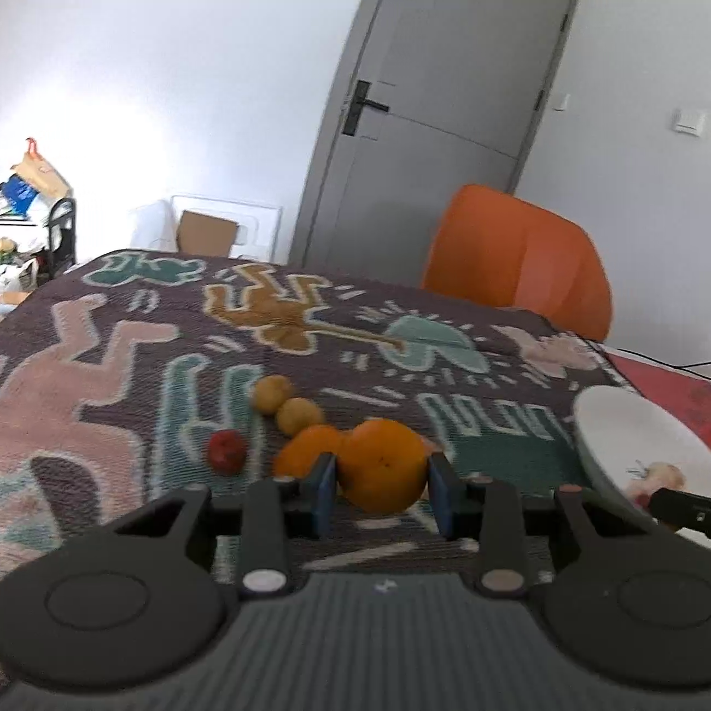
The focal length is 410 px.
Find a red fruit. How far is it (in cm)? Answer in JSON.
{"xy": [226, 448], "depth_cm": 20.4}
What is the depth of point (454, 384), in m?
0.360
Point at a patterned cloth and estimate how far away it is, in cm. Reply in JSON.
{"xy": [93, 401], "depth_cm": 21.3}
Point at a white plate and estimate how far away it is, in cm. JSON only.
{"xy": [624, 433], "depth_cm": 35.2}
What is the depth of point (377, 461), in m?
0.129
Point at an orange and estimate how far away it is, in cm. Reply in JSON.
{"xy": [382, 458], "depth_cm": 12.9}
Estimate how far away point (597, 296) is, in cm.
83.1
